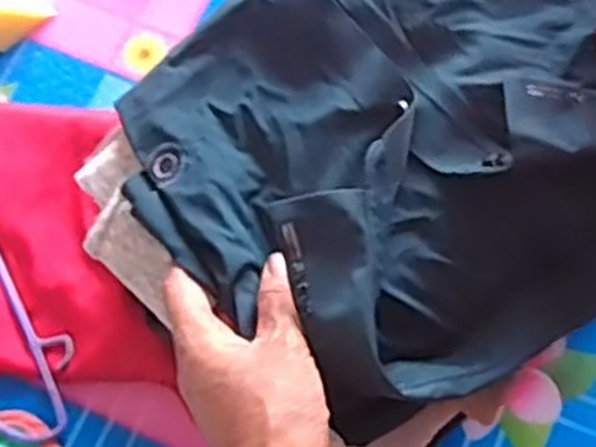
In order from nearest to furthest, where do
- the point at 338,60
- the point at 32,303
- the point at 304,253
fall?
the point at 304,253 < the point at 338,60 < the point at 32,303

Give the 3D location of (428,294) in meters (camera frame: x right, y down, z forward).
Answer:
(0.064, 0.034, 0.445)

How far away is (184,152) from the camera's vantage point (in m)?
0.486

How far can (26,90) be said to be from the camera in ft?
2.506

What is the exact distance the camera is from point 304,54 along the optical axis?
0.483m

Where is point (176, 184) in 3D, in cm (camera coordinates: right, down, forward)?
(-6.2, -2.0, 48.0)

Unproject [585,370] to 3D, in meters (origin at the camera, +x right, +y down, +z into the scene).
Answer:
(0.203, 0.104, 0.637)

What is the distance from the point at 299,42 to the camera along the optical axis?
0.485 meters

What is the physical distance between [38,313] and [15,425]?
0.266 feet

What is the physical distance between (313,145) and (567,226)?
0.439 feet

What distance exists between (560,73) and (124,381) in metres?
0.387

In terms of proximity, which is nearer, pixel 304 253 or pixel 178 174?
pixel 304 253

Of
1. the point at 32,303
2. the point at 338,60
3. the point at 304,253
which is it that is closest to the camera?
the point at 304,253

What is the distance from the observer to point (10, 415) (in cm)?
67.6

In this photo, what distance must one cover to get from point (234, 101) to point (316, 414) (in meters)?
0.176

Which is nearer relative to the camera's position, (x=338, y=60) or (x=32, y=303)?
(x=338, y=60)

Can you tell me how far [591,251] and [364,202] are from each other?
120 mm

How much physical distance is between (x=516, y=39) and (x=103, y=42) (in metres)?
0.416

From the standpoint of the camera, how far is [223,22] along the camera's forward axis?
1.646ft

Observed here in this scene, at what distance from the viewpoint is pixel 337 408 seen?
16.99 inches

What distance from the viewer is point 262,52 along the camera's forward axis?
491 mm

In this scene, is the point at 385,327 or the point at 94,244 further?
the point at 94,244

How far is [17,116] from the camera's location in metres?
0.732
